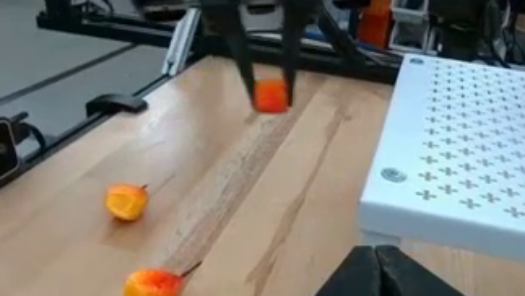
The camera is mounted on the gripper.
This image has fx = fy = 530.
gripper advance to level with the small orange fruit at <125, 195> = 26 cm
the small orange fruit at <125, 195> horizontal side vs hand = left
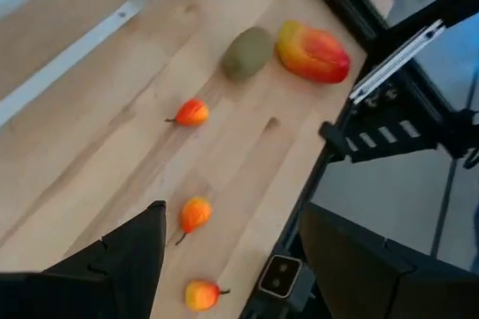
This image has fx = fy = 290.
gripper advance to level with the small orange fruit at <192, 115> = 20 cm
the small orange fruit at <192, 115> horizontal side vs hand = left
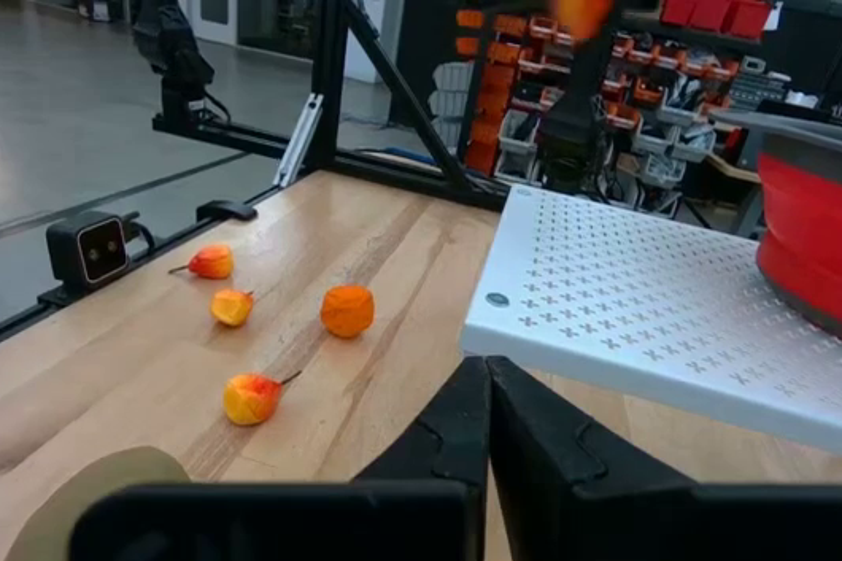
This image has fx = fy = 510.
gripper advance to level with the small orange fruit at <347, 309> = 26 cm
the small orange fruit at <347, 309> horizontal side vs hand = left
